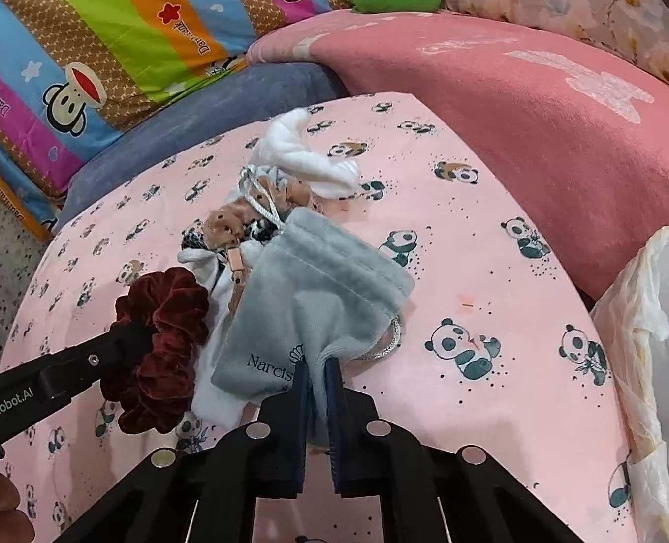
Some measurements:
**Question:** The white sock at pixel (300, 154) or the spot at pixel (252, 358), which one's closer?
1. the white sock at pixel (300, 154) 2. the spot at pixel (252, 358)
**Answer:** 2. the spot at pixel (252, 358)

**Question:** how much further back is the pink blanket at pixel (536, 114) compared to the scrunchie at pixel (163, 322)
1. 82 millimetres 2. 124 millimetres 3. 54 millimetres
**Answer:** 2. 124 millimetres

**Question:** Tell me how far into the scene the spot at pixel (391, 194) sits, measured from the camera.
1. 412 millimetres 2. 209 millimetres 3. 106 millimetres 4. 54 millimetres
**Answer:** 2. 209 millimetres

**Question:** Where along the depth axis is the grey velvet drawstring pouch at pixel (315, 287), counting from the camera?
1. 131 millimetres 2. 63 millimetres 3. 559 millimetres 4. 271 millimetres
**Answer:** 1. 131 millimetres

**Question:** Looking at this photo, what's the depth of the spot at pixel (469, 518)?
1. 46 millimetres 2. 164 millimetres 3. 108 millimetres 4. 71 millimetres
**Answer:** 1. 46 millimetres

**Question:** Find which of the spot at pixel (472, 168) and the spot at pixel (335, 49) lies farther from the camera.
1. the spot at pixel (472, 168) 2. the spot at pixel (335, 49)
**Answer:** 2. the spot at pixel (335, 49)

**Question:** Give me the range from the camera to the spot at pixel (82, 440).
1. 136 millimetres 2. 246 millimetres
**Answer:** 1. 136 millimetres

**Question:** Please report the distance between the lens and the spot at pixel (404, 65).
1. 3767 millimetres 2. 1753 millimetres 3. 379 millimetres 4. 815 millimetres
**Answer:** 3. 379 millimetres

